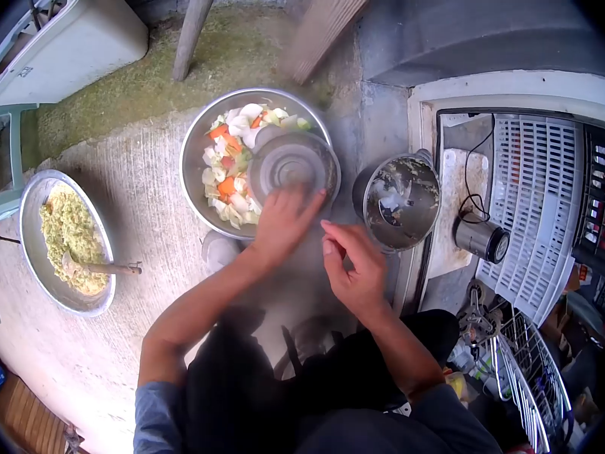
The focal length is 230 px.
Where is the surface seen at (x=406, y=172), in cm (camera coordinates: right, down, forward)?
(21.7, -11.4, 44.4)

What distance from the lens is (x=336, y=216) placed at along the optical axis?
50.1 centimetres

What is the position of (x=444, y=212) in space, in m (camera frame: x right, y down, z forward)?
(0.337, -0.034, 0.478)

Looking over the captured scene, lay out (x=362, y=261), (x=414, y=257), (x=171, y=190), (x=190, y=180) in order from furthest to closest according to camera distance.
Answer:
(x=414, y=257)
(x=171, y=190)
(x=190, y=180)
(x=362, y=261)

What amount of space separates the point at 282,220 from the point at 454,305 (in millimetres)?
707

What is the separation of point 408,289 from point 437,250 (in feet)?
0.413

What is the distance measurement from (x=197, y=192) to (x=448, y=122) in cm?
54.6

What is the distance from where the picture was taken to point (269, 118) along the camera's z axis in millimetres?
424

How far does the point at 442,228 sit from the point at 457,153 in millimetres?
186

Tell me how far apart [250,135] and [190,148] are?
0.119 meters

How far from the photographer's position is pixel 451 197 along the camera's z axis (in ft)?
1.541

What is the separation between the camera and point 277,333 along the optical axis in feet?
1.990

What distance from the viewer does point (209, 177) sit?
0.440 meters

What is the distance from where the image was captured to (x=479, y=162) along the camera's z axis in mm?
468

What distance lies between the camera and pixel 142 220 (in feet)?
1.480

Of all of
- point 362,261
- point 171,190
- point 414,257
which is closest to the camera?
point 362,261

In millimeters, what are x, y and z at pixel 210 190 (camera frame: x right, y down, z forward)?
(-189, -75, 447)

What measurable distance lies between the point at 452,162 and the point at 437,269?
0.922ft

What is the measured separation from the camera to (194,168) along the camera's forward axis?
408mm

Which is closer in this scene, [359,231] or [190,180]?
[359,231]

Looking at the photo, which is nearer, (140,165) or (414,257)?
(140,165)

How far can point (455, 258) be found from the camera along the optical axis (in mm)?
550
